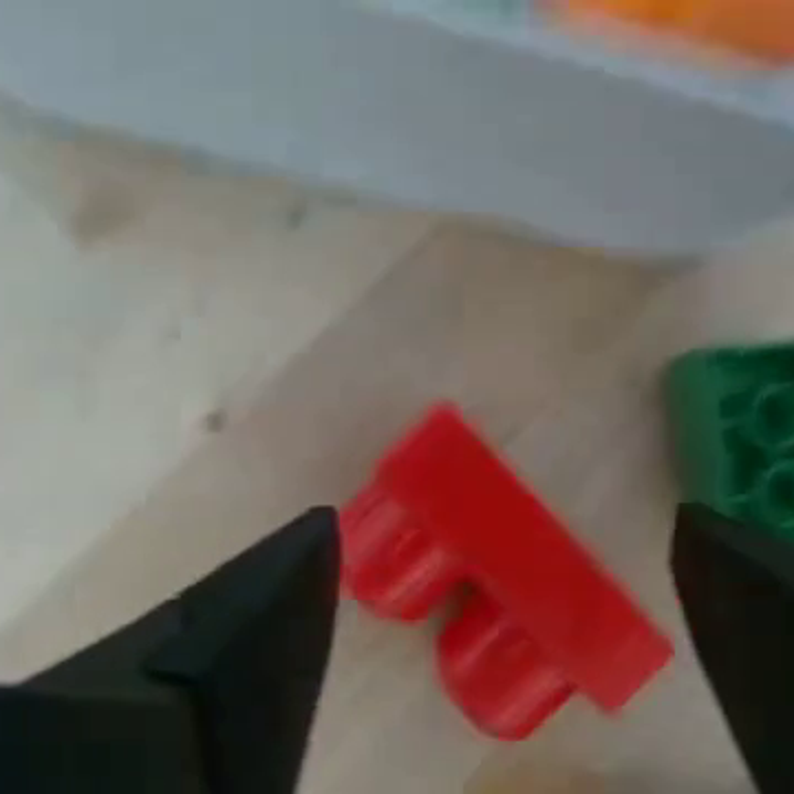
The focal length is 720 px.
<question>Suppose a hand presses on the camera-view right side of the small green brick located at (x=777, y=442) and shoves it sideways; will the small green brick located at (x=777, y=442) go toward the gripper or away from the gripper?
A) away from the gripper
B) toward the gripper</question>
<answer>B) toward the gripper</answer>
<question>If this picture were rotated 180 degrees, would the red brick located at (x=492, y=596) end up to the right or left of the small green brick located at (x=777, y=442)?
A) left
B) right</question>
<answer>B) right</answer>
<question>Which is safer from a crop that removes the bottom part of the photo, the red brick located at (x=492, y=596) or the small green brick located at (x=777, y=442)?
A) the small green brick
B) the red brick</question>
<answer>A) the small green brick</answer>
